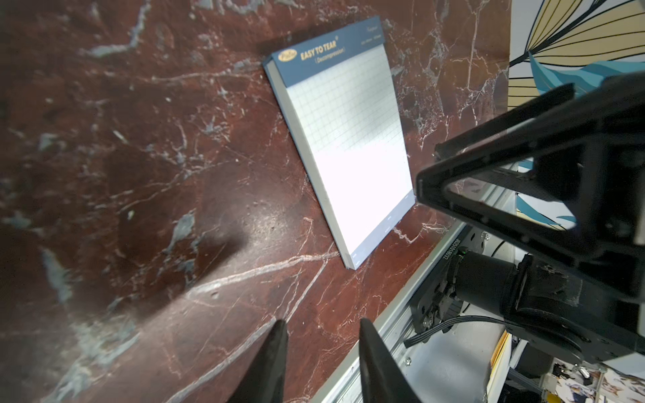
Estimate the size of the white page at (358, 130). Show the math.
Real size ≈ 11.4 cm
Edges: (334, 66), (390, 213)
Size in pixels = √((390 - 334)² + (213 - 66)²) = 157 px
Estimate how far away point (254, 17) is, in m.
0.118
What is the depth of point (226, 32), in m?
0.111
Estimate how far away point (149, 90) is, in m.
0.096
